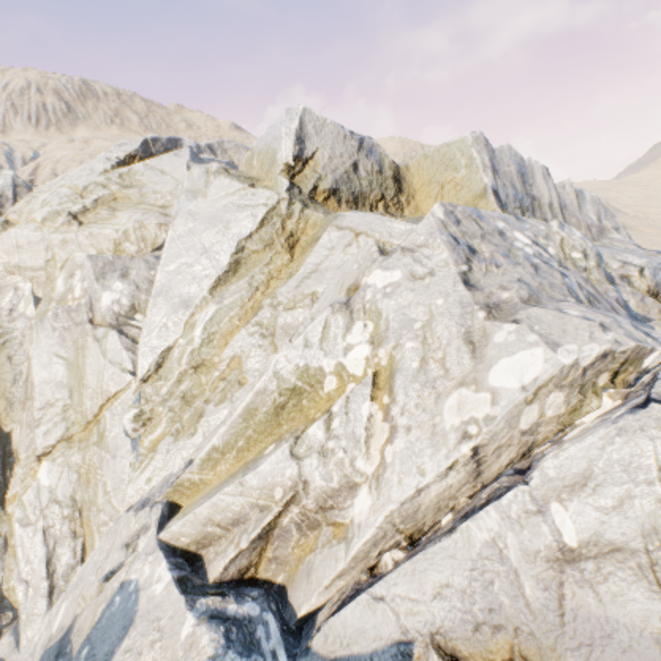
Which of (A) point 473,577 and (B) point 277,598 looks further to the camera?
(B) point 277,598

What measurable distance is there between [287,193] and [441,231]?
8151 mm

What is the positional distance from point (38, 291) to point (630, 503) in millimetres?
24193

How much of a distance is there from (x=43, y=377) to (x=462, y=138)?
17445 mm

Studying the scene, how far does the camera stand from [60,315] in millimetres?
18780

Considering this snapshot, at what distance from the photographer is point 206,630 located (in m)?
6.05

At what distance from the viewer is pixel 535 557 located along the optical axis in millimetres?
5486

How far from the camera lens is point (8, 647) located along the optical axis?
634 inches

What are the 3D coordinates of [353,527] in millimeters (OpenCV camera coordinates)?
(310, 2776, 7018)

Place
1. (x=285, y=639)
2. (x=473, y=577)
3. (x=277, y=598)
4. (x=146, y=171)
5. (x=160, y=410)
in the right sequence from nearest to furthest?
(x=473, y=577) → (x=285, y=639) → (x=277, y=598) → (x=160, y=410) → (x=146, y=171)

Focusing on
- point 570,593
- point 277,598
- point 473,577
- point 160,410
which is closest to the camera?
point 570,593

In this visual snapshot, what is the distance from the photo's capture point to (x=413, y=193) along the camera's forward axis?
19974 millimetres

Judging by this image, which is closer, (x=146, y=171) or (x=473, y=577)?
(x=473, y=577)

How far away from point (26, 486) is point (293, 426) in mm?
15267

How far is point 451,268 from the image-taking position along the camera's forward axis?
8756mm

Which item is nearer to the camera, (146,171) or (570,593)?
(570,593)

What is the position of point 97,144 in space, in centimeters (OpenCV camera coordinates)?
(-3194, -2523, 6839)

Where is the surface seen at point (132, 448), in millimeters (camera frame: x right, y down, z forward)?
(-6028, 3583, 14813)

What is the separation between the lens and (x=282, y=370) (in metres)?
8.88

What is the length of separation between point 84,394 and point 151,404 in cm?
364

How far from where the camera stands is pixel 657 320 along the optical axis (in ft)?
48.2

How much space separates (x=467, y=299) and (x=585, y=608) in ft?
14.8

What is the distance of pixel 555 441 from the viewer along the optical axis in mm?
7415
